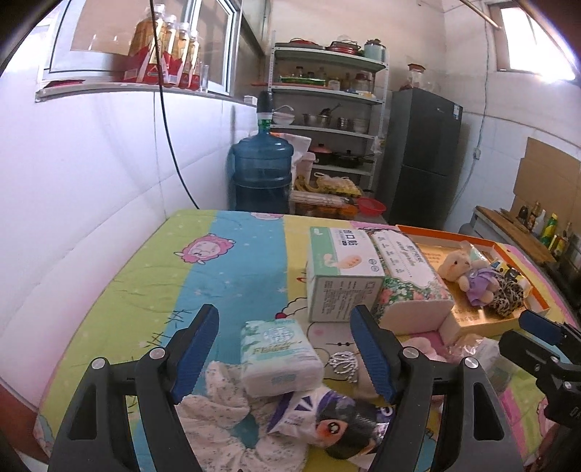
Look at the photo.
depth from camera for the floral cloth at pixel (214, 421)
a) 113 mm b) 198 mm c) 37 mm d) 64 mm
a
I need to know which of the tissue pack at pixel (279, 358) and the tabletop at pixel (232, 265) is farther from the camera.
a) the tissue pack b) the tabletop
b
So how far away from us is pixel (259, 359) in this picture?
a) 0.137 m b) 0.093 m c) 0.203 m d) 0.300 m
a
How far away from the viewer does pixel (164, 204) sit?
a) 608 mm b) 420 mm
b
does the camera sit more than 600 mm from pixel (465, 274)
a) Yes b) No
b
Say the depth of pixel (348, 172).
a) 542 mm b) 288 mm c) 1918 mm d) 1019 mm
c
